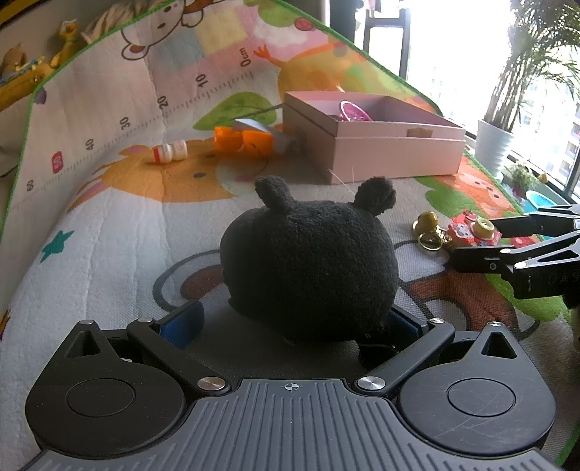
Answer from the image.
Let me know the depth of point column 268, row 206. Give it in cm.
11.8

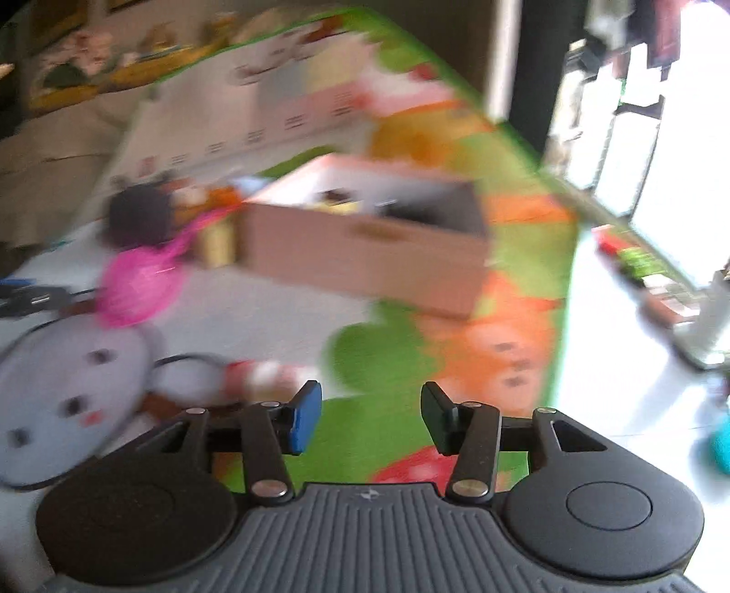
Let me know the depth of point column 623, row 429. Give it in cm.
82.3

